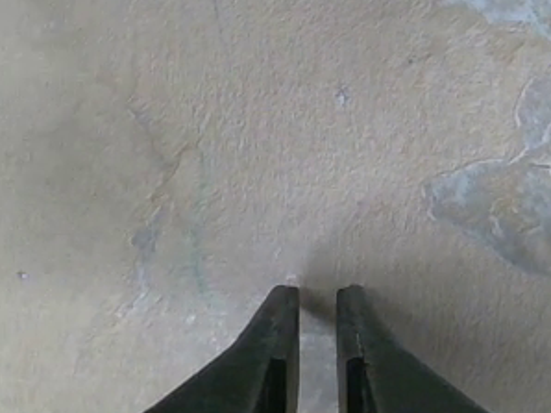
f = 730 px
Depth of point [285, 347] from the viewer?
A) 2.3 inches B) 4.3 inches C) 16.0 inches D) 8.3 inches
B
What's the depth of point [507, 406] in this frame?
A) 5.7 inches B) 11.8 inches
A
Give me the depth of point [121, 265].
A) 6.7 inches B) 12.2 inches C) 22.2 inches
A
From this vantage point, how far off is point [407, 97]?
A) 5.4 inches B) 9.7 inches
A
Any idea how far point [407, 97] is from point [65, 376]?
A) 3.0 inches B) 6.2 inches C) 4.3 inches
C
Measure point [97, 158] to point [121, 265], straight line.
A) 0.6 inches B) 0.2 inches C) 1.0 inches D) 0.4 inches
C
